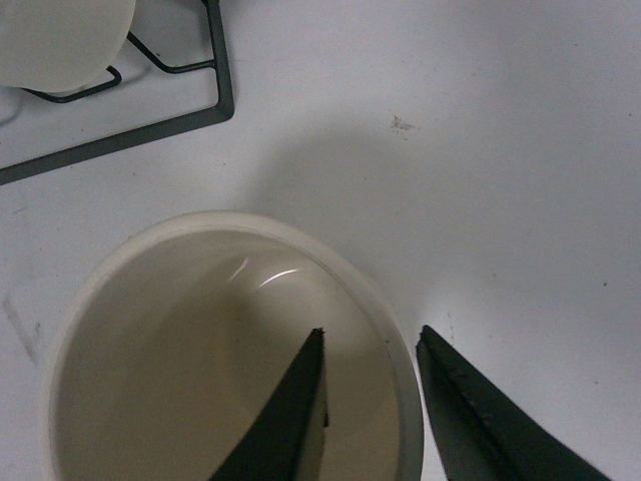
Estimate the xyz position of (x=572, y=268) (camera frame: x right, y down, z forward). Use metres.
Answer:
(0.101, 0.009, 0.158)

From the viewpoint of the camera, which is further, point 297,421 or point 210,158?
point 210,158

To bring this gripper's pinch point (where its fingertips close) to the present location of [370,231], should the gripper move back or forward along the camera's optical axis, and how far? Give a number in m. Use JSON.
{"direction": "forward", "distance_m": 0.077}

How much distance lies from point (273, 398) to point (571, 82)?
6.94 inches

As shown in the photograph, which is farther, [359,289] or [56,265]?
[56,265]

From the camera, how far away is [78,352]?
96 mm

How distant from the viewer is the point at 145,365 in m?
0.120

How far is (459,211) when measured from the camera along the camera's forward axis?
0.559ft

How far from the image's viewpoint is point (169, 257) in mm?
106

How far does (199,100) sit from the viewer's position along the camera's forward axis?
20.1cm

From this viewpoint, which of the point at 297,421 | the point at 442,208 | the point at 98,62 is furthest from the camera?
the point at 442,208

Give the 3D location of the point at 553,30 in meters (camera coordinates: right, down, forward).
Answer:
(0.100, -0.093, 0.171)

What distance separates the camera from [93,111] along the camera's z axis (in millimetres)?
213

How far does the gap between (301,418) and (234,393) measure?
10.3cm

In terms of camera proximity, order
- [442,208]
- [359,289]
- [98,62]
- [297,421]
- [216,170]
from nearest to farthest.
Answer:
[297,421] → [359,289] → [98,62] → [442,208] → [216,170]

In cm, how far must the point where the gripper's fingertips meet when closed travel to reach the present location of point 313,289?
7.6

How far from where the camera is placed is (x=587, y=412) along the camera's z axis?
0.152 m

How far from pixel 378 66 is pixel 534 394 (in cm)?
15.7

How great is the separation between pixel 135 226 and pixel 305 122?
10.2 centimetres

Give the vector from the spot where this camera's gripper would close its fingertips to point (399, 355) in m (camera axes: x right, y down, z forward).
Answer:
(0.009, 0.001, -0.014)

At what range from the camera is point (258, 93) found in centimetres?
19.8

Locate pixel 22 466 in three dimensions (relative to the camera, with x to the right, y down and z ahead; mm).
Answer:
(-156, 115, 207)

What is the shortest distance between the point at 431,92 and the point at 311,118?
56 millimetres

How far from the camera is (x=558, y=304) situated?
15.8 cm

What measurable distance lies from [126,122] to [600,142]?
223mm

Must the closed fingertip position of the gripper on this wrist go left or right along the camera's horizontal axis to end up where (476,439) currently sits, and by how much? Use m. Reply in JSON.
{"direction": "right", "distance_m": 0.019}

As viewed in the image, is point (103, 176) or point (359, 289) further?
point (103, 176)
